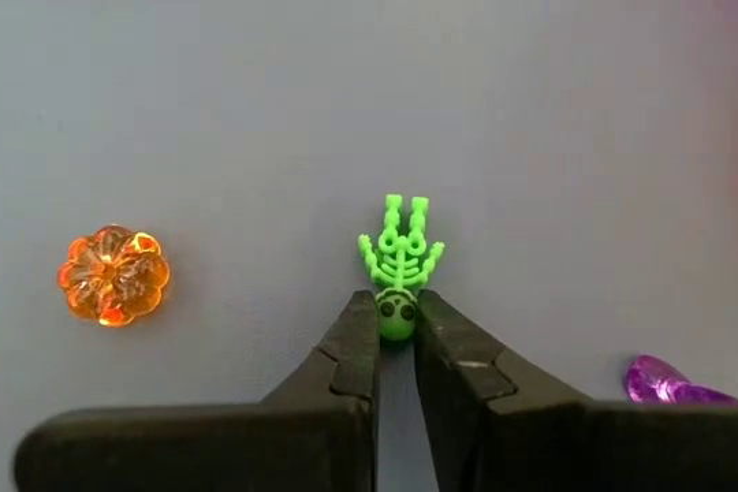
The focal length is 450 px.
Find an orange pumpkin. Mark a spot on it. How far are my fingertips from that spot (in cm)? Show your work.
Where the fingertips would meet: at (394, 318), depth: about 10.9 cm
Orange pumpkin: at (116, 274), depth: about 9.7 cm
Ahead = object depth - fingertip depth = 9.7 - 10.9 = -1.2 cm
Right of the fingertips: about -6.2 cm
Down from the fingertips: about -1.2 cm
Total distance = sqrt(ahead^2 + right^2 + down^2) = sqrt((-1.2)^2 + (-6.2)^2 + (-1.2)^2) = 6.4 cm
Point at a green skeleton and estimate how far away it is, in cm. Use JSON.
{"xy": [397, 260], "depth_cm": 10.4}
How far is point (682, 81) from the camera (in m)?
0.130
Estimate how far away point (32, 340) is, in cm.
9.8
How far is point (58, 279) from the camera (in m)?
0.102
